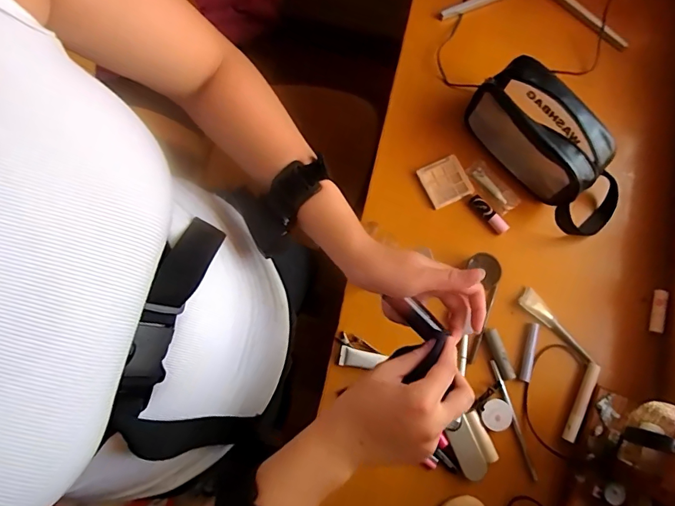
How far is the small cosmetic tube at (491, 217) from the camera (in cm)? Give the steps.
Edges: (471, 196), (505, 232)
Physical span across the line of sight ≈ 7.8 cm
Apparent span = √((505 − 471)² + (232 − 196)²) = 50 px
Focal length ≈ 440 px
Depth = focal length × physical span ÷ apparent span = 440 × 7.8 ÷ 50 = 68.6 cm
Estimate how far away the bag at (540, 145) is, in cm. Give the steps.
Edges: (486, 79), (612, 214)
Physical span across the line of sight ≈ 27.9 cm
Apparent span = √((612 − 486)² + (214 − 79)²) = 185 px
Depth = focal length × physical span ÷ apparent span = 440 × 27.9 ÷ 185 = 66.4 cm
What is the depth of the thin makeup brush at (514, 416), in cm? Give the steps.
Edges: (491, 359), (536, 481)
Physical span across the line of sight ≈ 18.6 cm
Apparent span = √((536 − 491)² + (481 − 359)²) = 130 px
Depth = focal length × physical span ÷ apparent span = 440 × 18.6 ÷ 130 = 63.0 cm
